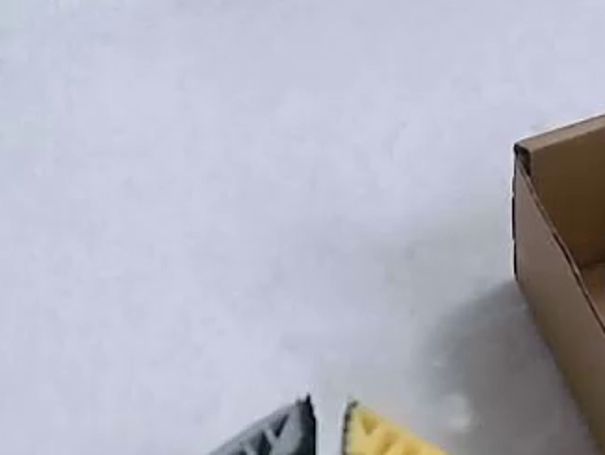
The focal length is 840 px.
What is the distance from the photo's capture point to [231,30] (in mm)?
348

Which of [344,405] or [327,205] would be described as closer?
[344,405]

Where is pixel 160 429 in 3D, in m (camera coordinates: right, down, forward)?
(-0.038, 0.055, 0.227)

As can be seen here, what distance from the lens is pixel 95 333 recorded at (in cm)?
25.4

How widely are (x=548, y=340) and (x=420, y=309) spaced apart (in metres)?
0.038

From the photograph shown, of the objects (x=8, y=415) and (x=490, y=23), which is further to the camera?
(x=490, y=23)

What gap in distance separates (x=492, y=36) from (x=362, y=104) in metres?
0.059

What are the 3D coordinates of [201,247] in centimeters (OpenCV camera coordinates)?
(-3.2, 0.7, 27.0)

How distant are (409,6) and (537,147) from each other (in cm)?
15.3

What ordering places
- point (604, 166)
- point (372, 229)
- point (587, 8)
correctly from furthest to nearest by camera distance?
1. point (587, 8)
2. point (372, 229)
3. point (604, 166)

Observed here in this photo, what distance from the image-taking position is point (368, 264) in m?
0.253

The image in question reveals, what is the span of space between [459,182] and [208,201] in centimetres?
8.3

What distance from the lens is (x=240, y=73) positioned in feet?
1.077

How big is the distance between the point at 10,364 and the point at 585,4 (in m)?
0.240

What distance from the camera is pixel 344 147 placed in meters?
0.290

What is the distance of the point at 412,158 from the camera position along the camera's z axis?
11.04 inches

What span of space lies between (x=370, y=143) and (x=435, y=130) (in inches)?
0.89

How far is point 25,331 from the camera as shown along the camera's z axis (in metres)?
0.260

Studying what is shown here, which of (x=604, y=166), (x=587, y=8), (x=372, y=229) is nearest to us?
(x=604, y=166)

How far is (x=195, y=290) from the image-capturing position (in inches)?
10.17

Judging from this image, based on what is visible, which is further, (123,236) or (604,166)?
(123,236)

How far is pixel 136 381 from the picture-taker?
23.9 cm

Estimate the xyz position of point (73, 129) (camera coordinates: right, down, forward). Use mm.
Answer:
(-84, -36, 322)
